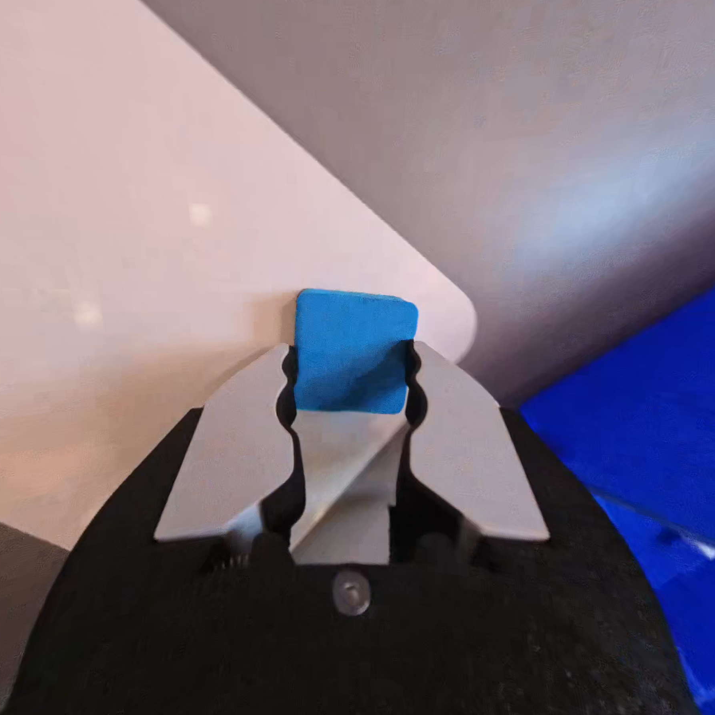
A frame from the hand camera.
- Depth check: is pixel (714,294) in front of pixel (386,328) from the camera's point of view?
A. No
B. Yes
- A
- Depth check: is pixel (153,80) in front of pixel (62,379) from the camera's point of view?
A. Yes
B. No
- A
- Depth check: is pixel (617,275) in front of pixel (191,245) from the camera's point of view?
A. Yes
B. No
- B
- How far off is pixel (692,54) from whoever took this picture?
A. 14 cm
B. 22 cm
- A
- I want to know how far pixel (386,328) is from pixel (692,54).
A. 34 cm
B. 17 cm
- B
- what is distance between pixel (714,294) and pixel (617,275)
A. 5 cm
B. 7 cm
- A
